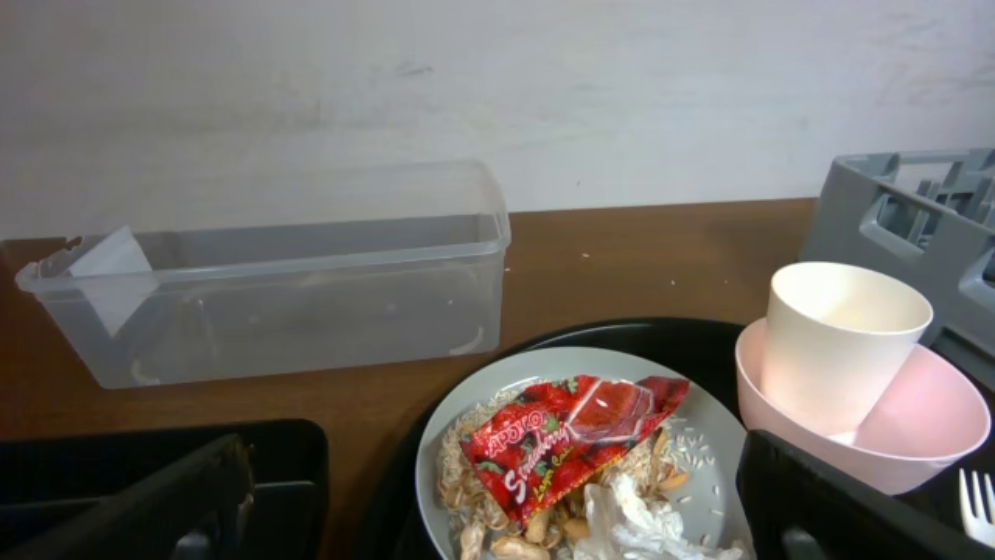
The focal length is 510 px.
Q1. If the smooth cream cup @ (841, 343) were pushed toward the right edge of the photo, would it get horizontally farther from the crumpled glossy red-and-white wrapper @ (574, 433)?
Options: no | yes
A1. yes

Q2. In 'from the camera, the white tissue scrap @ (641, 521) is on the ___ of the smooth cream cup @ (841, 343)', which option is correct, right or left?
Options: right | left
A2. left

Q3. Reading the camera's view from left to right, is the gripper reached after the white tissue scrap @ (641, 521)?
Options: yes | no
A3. no

